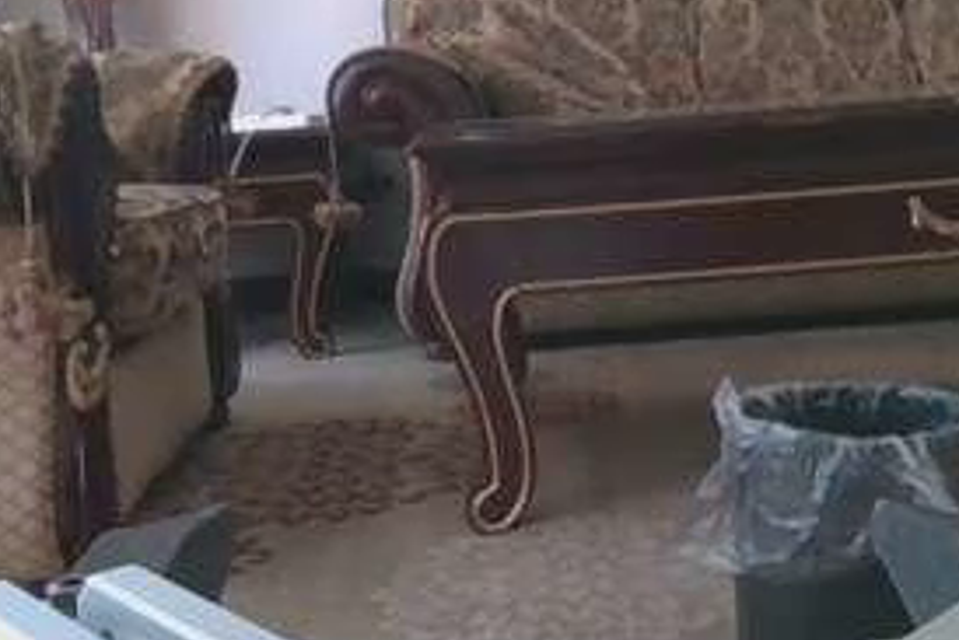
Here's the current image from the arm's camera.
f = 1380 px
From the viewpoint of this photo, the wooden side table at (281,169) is 116.0 inches away.
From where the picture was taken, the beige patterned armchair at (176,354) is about 81.7 inches away.
